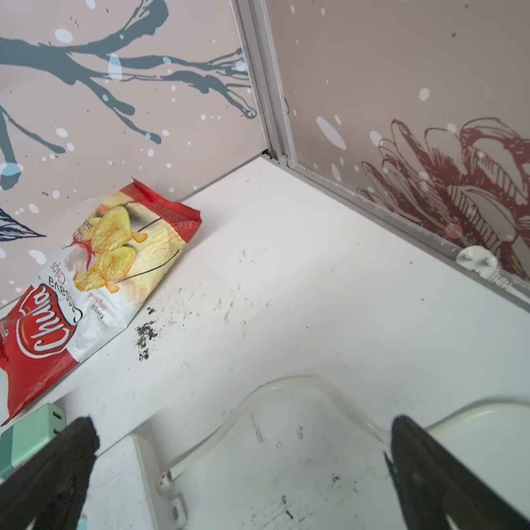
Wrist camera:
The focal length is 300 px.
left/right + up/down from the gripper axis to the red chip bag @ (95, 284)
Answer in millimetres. left by 164, down by 88
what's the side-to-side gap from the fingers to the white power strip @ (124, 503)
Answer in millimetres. left by 76
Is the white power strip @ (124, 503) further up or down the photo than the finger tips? down
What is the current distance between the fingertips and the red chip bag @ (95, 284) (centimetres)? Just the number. 29.7
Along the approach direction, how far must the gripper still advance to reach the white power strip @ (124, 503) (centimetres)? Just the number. 4.6
